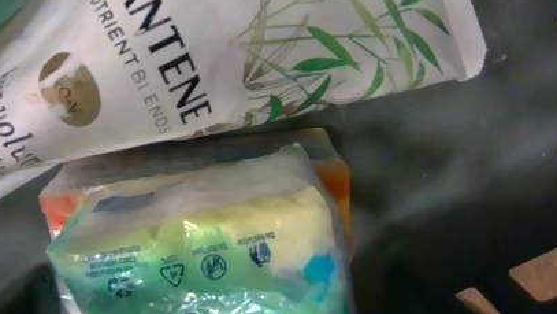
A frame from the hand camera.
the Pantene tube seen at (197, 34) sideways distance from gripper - left: 4 mm
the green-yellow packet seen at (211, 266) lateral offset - left: 1 mm
